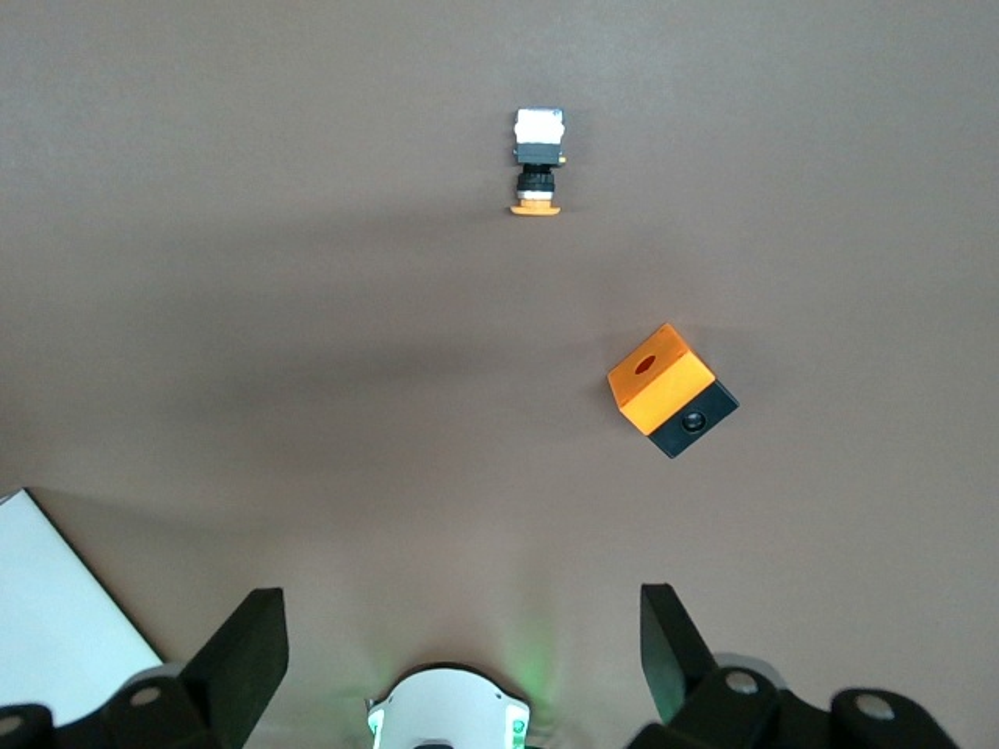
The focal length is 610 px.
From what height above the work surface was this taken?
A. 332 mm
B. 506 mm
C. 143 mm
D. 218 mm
B. 506 mm
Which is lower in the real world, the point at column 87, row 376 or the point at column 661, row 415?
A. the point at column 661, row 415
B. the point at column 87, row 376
B. the point at column 87, row 376
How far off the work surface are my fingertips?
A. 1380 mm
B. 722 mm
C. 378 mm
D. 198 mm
C. 378 mm
